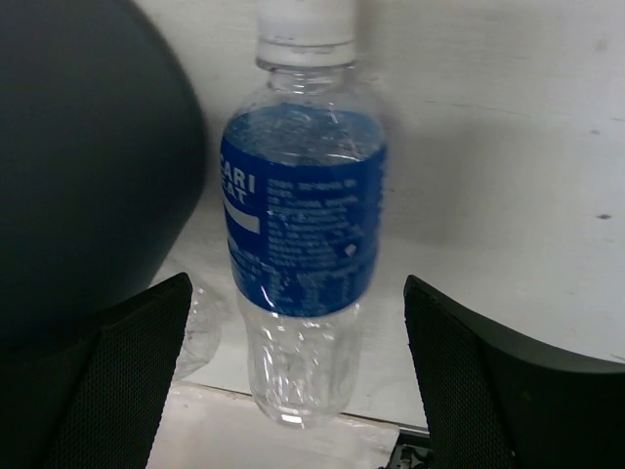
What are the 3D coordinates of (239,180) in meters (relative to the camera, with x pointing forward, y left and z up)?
(0.127, 0.024, 0.020)

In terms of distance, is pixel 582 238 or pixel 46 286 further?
pixel 582 238

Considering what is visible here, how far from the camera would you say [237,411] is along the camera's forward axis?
1.278 feet

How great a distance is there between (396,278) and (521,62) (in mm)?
124

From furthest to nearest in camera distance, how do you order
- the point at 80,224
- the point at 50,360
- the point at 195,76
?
the point at 195,76
the point at 80,224
the point at 50,360

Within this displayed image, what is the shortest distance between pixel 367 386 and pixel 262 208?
0.758 feet

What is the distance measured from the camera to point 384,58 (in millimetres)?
143

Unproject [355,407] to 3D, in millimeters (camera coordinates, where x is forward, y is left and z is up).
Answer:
(338, -38, -148)

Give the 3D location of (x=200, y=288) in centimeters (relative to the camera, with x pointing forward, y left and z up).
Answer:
(26.3, 7.7, -3.3)

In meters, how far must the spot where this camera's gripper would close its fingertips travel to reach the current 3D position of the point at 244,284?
0.02

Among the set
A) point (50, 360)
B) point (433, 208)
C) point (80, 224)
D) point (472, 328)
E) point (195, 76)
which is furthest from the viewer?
point (433, 208)

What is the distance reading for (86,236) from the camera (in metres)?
0.11

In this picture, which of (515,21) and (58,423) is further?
(515,21)

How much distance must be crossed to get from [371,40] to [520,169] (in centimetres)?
8.2

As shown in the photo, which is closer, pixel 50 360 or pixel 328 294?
pixel 50 360

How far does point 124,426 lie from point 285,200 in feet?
0.25

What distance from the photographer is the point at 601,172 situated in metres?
0.15

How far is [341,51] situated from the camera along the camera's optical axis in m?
0.14

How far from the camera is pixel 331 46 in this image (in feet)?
0.47

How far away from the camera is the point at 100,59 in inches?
5.13

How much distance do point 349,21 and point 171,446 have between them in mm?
567

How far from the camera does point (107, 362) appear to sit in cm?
9.0

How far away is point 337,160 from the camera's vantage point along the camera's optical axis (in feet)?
0.40

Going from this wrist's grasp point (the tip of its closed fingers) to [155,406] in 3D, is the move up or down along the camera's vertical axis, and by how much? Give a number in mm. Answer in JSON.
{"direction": "down", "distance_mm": 35}

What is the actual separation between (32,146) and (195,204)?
103 millimetres

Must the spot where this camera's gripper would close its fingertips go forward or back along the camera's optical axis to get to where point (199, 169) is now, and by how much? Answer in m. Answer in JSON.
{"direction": "forward", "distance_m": 0.033}

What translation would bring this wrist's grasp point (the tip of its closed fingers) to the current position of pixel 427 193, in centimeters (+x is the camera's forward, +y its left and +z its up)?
(2.9, -6.0, 3.8)
